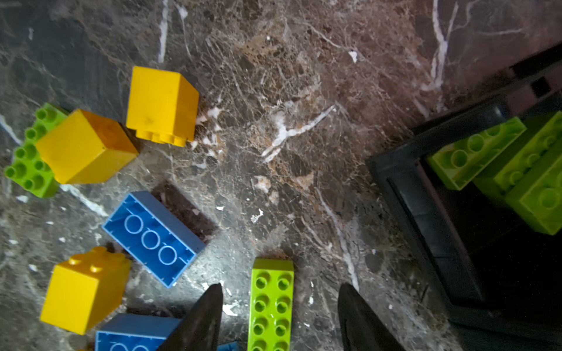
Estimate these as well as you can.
Aligning the fingers with the black bin @ <395, 179>, as seen in the wrist camera, takes a vertical move of 3 cm up.
The left/right displacement of the blue brick @ <154, 238> relative to the tool tip is 9 cm left.
Taken left-right from the claw, the black bin @ <395, 179> is located 8 cm right.
